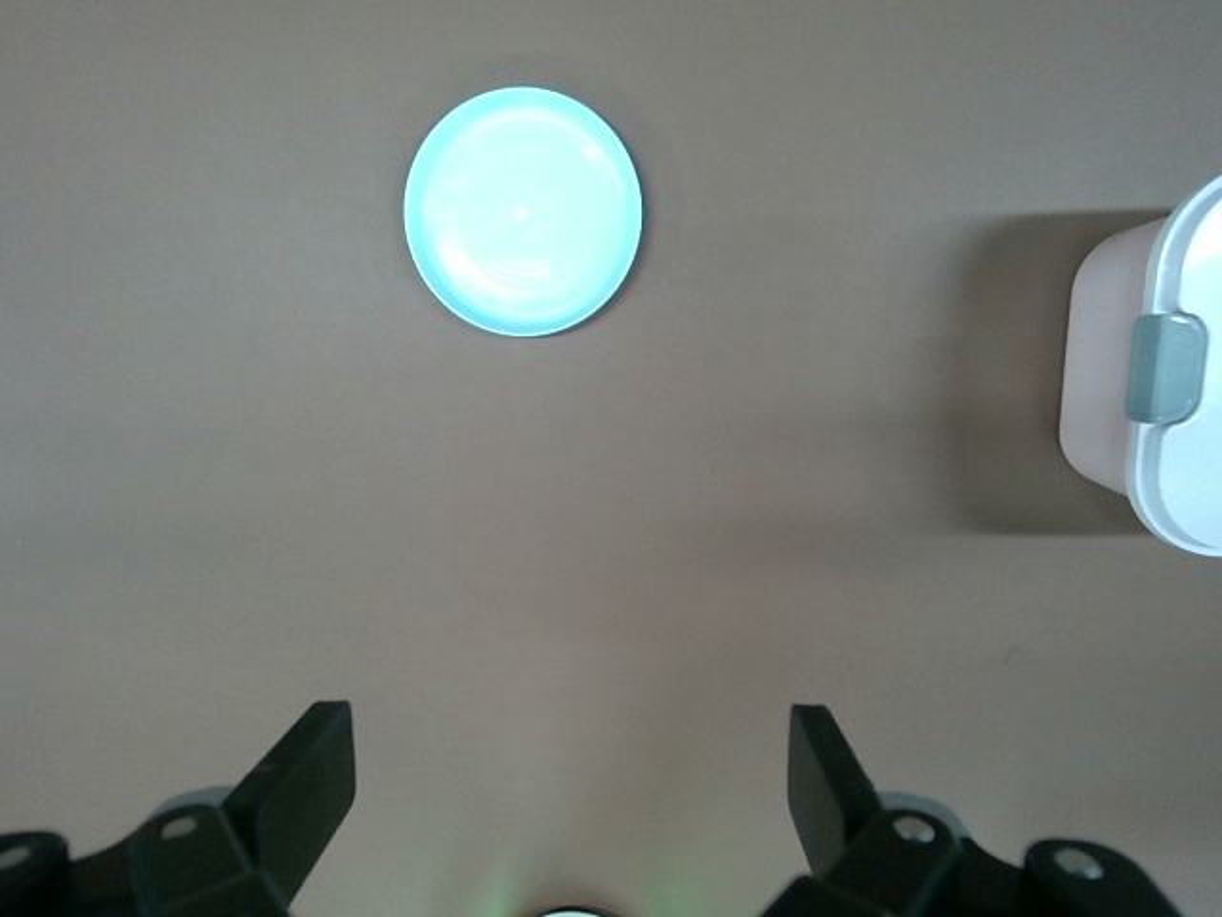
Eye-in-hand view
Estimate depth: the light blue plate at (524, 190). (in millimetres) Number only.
577
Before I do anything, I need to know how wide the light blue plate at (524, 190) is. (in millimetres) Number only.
184
